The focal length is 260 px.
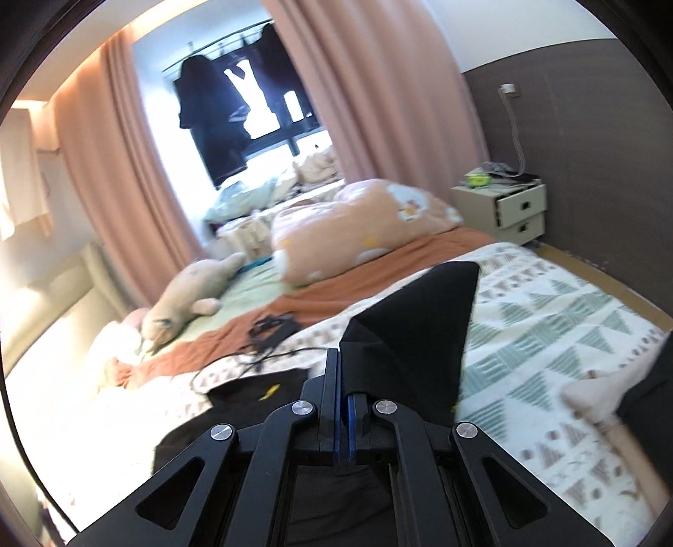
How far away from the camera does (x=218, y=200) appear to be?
160.4 cm

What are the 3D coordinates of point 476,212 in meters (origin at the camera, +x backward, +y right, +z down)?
(-1.165, 0.710, -0.320)

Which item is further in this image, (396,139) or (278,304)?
(396,139)

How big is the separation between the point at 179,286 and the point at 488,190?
4.972 ft

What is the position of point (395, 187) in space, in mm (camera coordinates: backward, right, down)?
(-858, 204, -300)

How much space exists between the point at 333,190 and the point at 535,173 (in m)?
1.15

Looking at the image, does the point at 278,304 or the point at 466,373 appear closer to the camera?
the point at 466,373

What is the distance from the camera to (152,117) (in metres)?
0.98

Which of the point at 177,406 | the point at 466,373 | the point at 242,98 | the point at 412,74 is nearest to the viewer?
the point at 466,373

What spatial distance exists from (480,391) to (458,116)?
149.0 centimetres

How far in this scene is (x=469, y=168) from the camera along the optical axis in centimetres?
132.0

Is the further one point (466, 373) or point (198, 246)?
point (198, 246)

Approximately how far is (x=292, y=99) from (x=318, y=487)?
6.814 feet

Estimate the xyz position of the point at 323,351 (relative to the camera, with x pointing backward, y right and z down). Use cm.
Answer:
(-53.8, -2.8, 16.6)

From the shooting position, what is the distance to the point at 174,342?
0.89 metres

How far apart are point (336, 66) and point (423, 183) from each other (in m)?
0.79

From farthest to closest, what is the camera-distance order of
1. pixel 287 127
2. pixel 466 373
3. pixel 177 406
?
pixel 287 127
pixel 177 406
pixel 466 373

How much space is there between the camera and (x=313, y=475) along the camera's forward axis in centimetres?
28.3

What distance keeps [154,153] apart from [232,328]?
1.03 metres

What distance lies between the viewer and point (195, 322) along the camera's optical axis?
965mm

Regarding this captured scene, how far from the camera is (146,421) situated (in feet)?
1.58

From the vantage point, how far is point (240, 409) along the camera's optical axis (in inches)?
17.23

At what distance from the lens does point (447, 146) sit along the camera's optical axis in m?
1.26
